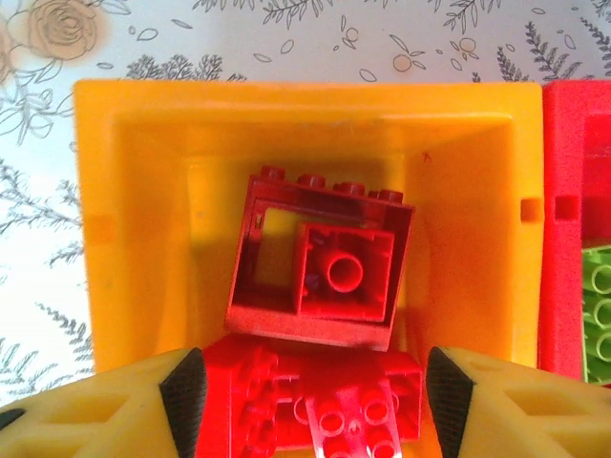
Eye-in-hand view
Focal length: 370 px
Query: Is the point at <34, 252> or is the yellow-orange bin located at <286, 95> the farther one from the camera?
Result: The point at <34, 252>
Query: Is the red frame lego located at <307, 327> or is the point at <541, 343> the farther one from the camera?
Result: The red frame lego located at <307, 327>
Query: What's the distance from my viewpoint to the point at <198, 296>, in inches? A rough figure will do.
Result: 6 in
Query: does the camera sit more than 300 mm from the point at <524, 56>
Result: No
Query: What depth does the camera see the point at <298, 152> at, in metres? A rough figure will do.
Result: 0.15 m
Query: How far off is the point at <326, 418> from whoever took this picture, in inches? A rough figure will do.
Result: 5 in
